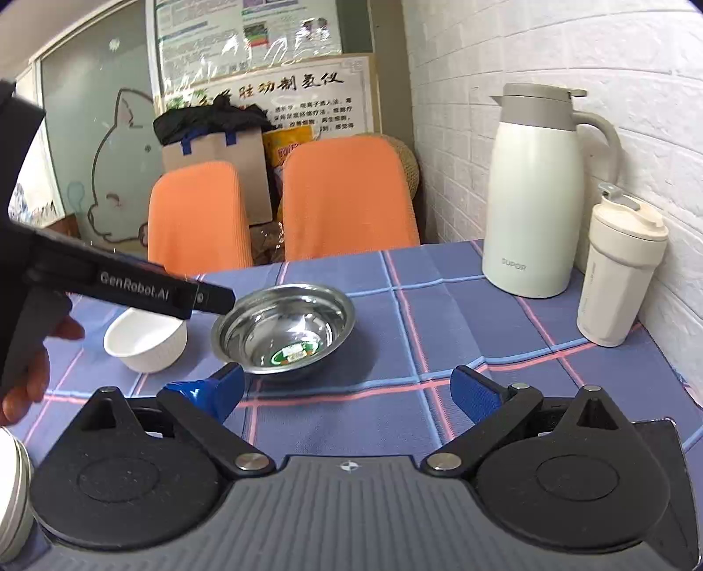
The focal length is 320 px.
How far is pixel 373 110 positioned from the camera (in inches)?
47.09

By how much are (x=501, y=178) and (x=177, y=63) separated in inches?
54.73

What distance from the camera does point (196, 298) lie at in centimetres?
16.2

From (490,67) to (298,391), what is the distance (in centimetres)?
67.9

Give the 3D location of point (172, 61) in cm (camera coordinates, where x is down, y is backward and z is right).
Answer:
(-95.7, -99.3, -75.7)

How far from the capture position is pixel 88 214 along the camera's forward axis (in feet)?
4.326

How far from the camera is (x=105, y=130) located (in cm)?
112.7

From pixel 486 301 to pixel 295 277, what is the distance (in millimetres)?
266

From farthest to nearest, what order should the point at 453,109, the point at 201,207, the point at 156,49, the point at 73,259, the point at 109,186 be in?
the point at 109,186
the point at 156,49
the point at 201,207
the point at 453,109
the point at 73,259

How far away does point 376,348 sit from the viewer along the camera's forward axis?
327 millimetres

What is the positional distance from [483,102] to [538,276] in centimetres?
46.4

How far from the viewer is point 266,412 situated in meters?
0.268

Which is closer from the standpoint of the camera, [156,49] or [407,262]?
[407,262]

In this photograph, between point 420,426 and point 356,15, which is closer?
point 420,426

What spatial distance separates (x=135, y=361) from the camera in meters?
0.285

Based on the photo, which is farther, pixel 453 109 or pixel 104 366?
pixel 453 109

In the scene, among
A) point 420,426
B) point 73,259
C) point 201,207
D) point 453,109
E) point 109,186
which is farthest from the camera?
point 109,186

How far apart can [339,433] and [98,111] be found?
1.771 m

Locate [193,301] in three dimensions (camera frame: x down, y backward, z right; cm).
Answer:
(0.7, -15.2, -7.9)

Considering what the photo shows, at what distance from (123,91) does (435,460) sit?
1.741m

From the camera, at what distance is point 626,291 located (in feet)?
0.758

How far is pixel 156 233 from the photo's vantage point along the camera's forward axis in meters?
0.882

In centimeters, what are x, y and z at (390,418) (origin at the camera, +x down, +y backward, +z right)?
(10.8, -25.1, 3.2)
